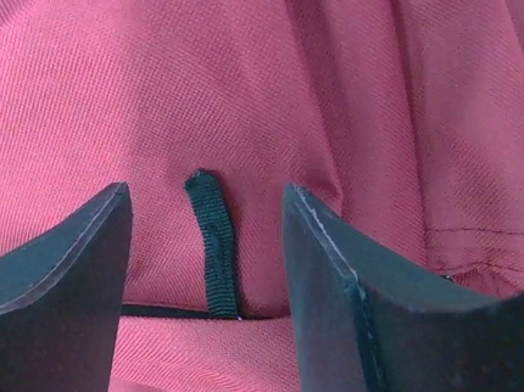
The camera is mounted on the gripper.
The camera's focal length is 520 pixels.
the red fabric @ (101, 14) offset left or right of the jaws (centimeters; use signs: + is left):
2.4
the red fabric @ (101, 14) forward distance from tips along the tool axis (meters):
0.040
